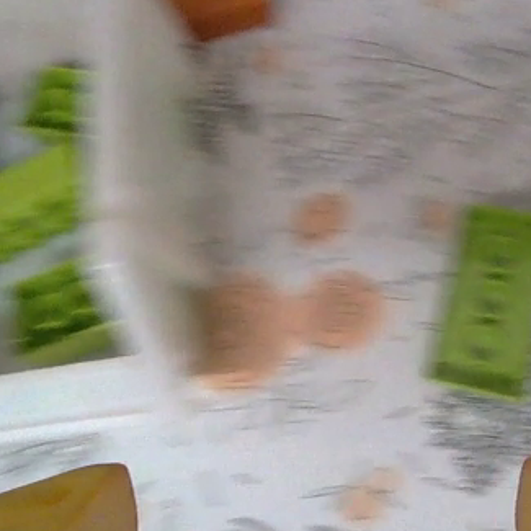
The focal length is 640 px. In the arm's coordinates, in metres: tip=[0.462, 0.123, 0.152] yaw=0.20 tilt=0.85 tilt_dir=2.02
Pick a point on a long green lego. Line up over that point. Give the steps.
Long green lego: at (495, 301)
Where the gripper would land: (430, 496)
Offset right in the image ≈ 0.028 m
Offset up in the image ≈ 0.062 m
Image right, in the arm's axes = (cos(yaw), sin(yaw)) = (cos(0.20), sin(0.20)) = (0.980, 0.199)
Image up, in the arm's axes = (-sin(yaw), cos(yaw)) = (-0.199, 0.980)
Move = offset right × image right + offset up × image up = 0.028 × (0.980, 0.199) + 0.062 × (-0.199, 0.980) = (0.015, 0.066) m
New position = tip + move = (0.462, 0.123) + (0.015, 0.066) = (0.477, 0.189) m
Length of the move = √(0.015² + 0.066²) = 0.068 m
Lined up to begin with (within 0.02 m)? 0.068 ≥ 0.02, so no
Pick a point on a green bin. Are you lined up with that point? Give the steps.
Green bin: at (17, 206)
Where the gripper would land: (430, 496)
Offset right in the image ≈ -0.149 m
Offset up in the image ≈ 0.109 m
Image right, in the arm's axes = (cos(yaw), sin(yaw)) = (cos(0.20), sin(0.20)) = (0.980, 0.199)
Image up, in the arm's axes = (-sin(yaw), cos(yaw)) = (-0.199, 0.980)
Move = offset right × image right + offset up × image up = -0.149 × (0.980, 0.199) + 0.109 × (-0.199, 0.980) = (-0.168, 0.077) m
New position = tip + move = (0.462, 0.123) + (-0.168, 0.077) = (0.294, 0.200) m
Length of the move = √((-0.168)² + 0.077²) = 0.185 m
Lined up (within 0.02 m)? 0.185 ≥ 0.02, so no
